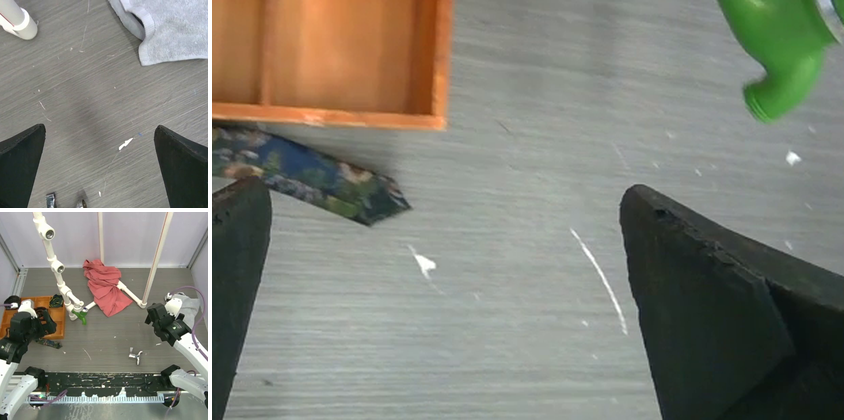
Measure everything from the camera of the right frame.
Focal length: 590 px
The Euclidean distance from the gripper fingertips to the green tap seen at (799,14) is 16 cm.
